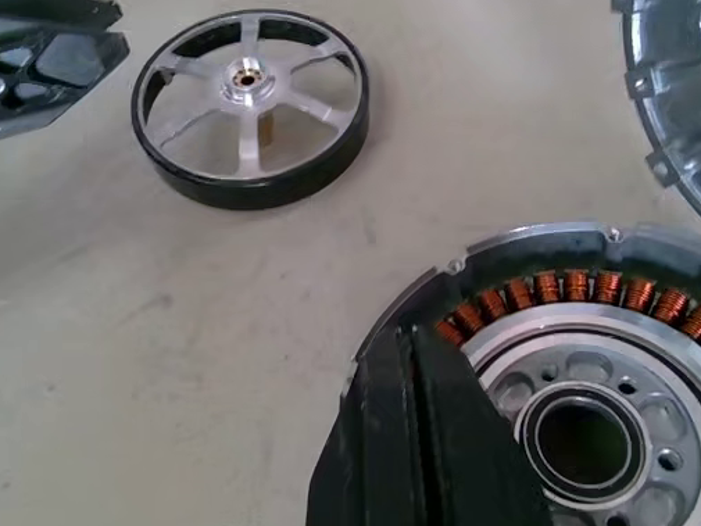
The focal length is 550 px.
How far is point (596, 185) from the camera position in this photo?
14.8 centimetres

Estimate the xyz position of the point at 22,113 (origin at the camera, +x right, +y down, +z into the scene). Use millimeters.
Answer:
(-83, -38, 138)

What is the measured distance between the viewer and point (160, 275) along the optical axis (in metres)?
0.184

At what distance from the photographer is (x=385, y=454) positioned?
0.215ft

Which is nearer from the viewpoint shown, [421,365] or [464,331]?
[421,365]

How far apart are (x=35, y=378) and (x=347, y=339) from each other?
109 millimetres

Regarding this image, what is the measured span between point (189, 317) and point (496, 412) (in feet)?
0.390

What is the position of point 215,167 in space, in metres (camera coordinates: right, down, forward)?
(-0.049, -0.035, 0.200)

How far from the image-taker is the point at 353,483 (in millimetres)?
64

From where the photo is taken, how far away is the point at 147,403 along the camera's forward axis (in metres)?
0.157

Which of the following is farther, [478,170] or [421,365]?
[478,170]

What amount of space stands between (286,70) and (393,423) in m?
0.145

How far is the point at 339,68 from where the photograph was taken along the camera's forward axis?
20.3 centimetres

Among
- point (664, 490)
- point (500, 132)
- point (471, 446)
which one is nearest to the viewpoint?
point (471, 446)

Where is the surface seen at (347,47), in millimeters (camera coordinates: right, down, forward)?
(-1, -76, 193)

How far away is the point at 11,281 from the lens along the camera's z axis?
0.211 meters

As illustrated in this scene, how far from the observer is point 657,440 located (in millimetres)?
99

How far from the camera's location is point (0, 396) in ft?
0.587

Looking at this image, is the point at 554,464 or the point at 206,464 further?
the point at 206,464

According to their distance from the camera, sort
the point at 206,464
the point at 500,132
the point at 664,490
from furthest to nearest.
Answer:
1. the point at 500,132
2. the point at 206,464
3. the point at 664,490

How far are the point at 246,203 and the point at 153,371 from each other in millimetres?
60

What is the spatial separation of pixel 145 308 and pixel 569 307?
13.0 cm

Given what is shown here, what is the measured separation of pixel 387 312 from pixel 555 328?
0.034 metres
